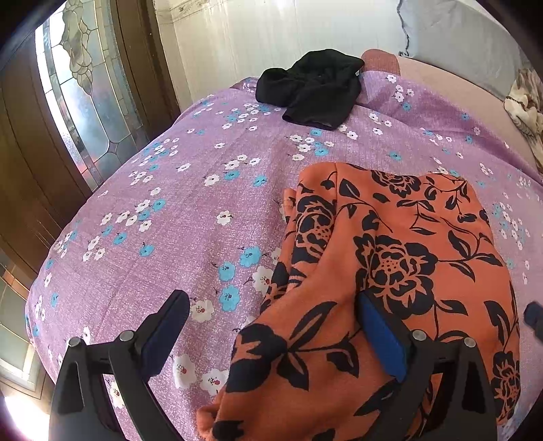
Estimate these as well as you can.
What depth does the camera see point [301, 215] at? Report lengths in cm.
14.6
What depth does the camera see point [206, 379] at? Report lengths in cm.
12.0
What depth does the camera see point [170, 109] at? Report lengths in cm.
81.3
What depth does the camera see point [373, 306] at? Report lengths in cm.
8.9
